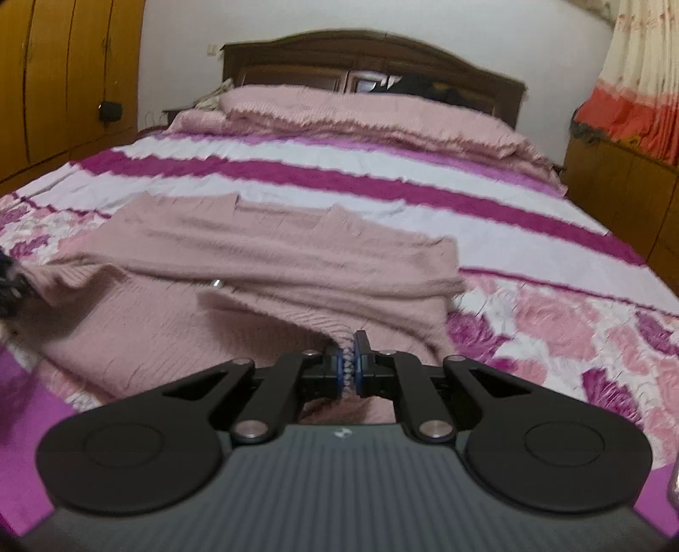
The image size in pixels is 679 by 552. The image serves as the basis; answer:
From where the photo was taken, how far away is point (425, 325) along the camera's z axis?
24.8 centimetres

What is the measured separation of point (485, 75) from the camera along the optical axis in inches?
67.37

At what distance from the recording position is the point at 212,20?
1.753 m

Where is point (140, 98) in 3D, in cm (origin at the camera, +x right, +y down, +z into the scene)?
(-180.1, -142.0, 209.9)

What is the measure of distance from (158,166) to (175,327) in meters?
0.616

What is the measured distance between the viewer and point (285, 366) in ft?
0.291

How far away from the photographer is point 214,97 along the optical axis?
5.612 ft

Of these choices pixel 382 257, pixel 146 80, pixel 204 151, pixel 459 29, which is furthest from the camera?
pixel 146 80

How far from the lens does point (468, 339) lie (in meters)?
0.260

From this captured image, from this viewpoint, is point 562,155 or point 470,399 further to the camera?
point 562,155

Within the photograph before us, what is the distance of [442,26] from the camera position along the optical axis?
1.616m

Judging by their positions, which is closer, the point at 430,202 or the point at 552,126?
the point at 430,202

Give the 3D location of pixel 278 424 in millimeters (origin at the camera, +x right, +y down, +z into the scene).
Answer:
(-14, 35, 59)

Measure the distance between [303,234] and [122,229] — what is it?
0.783ft

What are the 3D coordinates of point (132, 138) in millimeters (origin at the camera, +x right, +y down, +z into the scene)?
(-1855, -1055, 2161)

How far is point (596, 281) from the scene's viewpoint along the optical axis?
39.3 centimetres

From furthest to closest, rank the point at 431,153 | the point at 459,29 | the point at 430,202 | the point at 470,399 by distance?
the point at 459,29, the point at 431,153, the point at 430,202, the point at 470,399

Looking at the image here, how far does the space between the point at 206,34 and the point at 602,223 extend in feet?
9.946

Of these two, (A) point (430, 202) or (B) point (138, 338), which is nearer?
(B) point (138, 338)

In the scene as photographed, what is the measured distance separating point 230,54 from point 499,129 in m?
1.887

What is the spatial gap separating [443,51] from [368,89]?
0.587 metres

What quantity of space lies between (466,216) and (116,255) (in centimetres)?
54.2

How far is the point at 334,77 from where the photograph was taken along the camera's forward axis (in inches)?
72.37
